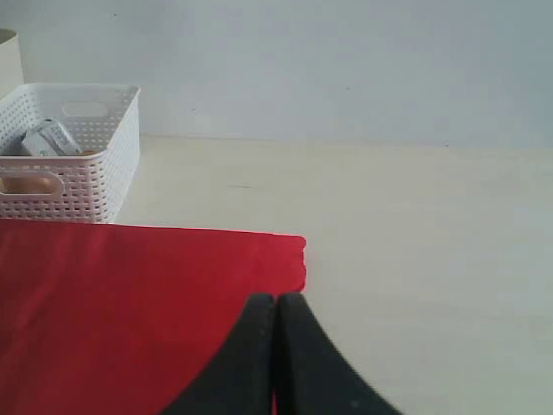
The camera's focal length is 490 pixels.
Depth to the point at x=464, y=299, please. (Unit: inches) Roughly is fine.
17 inches
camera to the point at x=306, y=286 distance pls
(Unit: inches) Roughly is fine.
17 inches
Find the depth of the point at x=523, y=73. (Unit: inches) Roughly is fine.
25 inches
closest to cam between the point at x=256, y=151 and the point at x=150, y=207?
The point at x=150, y=207
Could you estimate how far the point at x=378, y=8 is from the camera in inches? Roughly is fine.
23 inches
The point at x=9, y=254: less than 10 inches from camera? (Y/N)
N
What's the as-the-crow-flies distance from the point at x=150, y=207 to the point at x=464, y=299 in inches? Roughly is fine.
13 inches
